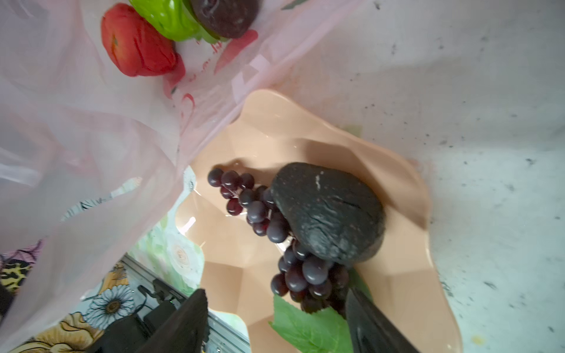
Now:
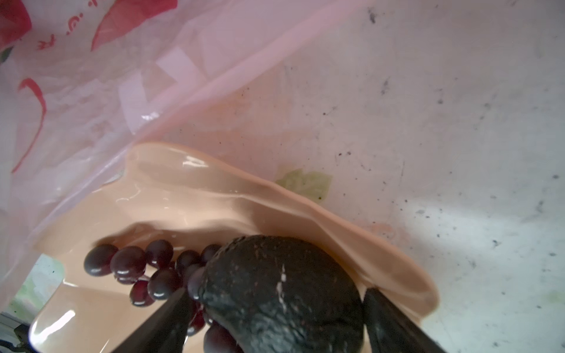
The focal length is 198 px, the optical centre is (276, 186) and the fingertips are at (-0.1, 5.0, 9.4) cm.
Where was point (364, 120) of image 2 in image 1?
[381, 77]
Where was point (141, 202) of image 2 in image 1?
[242, 141]
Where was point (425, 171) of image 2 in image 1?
[441, 105]
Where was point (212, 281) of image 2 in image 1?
[280, 176]
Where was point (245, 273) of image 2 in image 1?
[299, 171]
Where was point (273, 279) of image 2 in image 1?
[315, 173]
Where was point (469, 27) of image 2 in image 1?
out of view
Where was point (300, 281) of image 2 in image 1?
[332, 176]
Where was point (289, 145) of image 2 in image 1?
[328, 109]
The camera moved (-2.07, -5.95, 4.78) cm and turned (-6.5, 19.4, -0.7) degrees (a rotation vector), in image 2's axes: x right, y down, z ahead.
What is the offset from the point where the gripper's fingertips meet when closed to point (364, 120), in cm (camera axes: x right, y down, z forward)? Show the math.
Match in image 1: (381, 77)
Lens distortion: small, but non-square pixels can throw off triangulation
Depth: about 10.9 cm
Right of the camera: about 4.8 cm
Down from the camera: about -3.4 cm
Offset = (right, down, depth) - fingertips = (4.8, -3.4, 10.9) - (-0.1, 5.0, 9.4) = (4.9, -8.4, 1.5) cm
Between the fingers? no
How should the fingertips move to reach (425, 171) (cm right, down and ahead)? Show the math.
Match in image 1: (441, 105)
Lens distortion: small
With the camera's turn undone = (441, 105) rotated by (6.5, -19.4, 0.7) degrees = (355, 97)
Disparity in y = 97 - 171 = -74 px
Pixels from centre = 97 - 186 = -89 px
Depth = (focal length * move down - pixels from centre * move ahead) / disparity = (198 * (-5.95) - (-89) * 4.78) / (-74) = (-1178.1 - (-425.42)) / (-74) = -752.68 / (-74) = 10.2 cm
Right of the camera = (x - centre x) * depth / focal length = (425 - 276) * 10.2 / 198 = 7.7 cm
Down from the camera = (y - centre y) * depth / focal length = (171 - 186) * 10.2 / 198 = -0.8 cm
Offset = (right, down, depth) - fingertips = (7.7, -0.8, 10.2) - (-0.1, 5.0, 9.4) = (7.8, -5.8, 0.8) cm
Between the fingers? no
